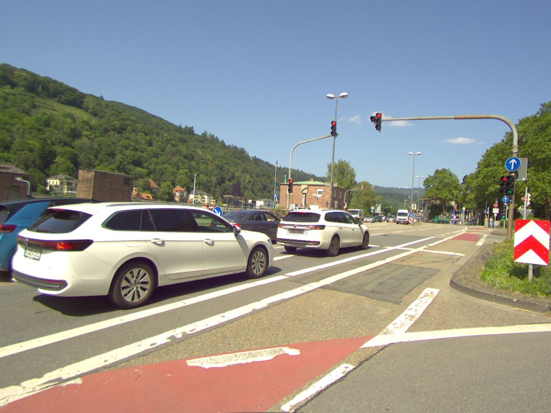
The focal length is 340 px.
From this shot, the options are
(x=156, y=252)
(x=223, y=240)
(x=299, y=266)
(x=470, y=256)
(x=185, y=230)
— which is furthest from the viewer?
(x=470, y=256)

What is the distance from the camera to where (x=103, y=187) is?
78846mm

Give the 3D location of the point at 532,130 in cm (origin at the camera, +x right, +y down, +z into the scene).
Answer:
(4582, -1309, 6164)

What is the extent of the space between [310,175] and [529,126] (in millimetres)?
40386

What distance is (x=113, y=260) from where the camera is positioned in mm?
4526

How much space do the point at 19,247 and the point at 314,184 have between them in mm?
65299

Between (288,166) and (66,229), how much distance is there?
1754 cm

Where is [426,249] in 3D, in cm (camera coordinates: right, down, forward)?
(583, 160, 1324)

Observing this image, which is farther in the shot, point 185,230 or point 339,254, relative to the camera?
point 339,254

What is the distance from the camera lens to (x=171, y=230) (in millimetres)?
5412

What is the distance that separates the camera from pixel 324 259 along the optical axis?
9.80 m

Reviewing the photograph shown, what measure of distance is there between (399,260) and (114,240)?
8.06 meters

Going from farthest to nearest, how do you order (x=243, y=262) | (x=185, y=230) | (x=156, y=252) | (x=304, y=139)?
(x=304, y=139) > (x=243, y=262) > (x=185, y=230) > (x=156, y=252)

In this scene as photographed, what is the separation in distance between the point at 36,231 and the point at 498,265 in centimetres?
907

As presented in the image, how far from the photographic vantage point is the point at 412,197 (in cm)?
5506

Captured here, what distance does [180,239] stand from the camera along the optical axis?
5.49 metres

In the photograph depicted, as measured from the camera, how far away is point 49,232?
4.25 meters

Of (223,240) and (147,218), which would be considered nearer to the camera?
(147,218)

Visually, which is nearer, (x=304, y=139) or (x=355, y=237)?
(x=355, y=237)

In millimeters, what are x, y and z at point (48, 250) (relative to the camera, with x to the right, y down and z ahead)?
(-2853, 536, 4193)

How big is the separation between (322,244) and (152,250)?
6425 millimetres

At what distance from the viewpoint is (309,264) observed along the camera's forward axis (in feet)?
29.4

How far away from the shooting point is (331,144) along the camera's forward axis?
26.9 meters
